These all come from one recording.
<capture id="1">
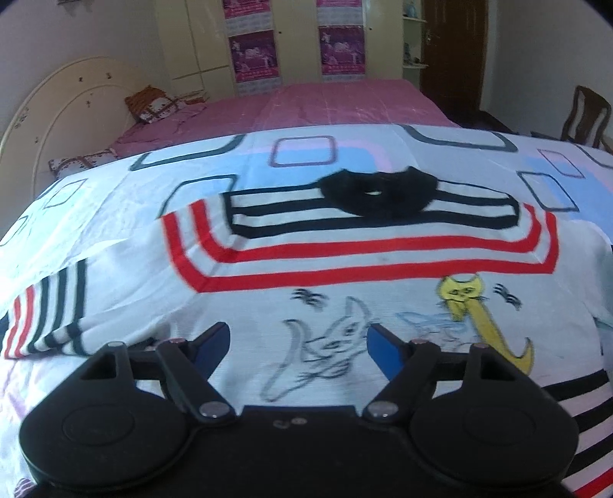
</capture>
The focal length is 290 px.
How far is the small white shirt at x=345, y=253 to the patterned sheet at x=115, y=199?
391 mm.
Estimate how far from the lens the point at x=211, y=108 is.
1625 mm.
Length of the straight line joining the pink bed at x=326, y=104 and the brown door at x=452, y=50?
2165 mm.
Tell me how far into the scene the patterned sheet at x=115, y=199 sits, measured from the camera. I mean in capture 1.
402 mm.
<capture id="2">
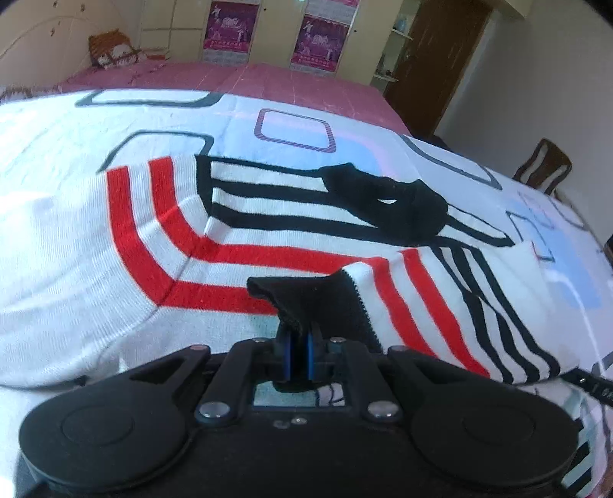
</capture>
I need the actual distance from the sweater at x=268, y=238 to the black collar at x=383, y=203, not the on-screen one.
128 mm.
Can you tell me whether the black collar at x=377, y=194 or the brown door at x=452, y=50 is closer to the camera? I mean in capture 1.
The black collar.
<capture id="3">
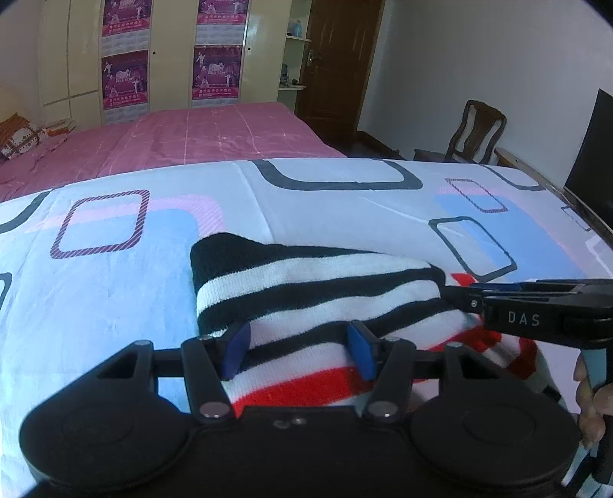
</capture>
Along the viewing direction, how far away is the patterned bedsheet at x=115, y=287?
186 mm.
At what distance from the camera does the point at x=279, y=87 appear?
2184 mm.
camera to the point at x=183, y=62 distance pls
1619 mm.
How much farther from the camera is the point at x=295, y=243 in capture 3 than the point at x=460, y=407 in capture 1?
201 mm.
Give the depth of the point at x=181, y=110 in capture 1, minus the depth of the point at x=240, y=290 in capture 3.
1464 mm.
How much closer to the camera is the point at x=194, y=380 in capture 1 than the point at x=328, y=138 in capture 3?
2740 mm.
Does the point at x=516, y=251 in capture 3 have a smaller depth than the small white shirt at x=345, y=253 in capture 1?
No.
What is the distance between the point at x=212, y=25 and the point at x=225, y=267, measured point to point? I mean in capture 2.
2354 mm.
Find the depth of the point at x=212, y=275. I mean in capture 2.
165 mm.
